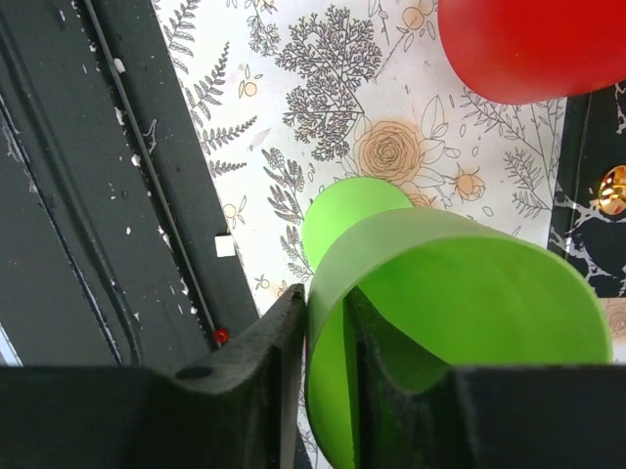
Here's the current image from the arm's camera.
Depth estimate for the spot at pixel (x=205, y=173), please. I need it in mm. I'd say 261 mm.
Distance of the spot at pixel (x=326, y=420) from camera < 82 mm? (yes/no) No.
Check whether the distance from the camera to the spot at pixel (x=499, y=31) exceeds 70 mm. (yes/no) Yes.
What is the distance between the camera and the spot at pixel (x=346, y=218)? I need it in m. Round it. Maybe 0.25 m.
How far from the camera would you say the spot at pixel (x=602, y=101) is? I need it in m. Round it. Approximately 0.24 m.
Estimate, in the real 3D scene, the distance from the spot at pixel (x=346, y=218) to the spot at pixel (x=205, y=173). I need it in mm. Around 91 mm, point to point.
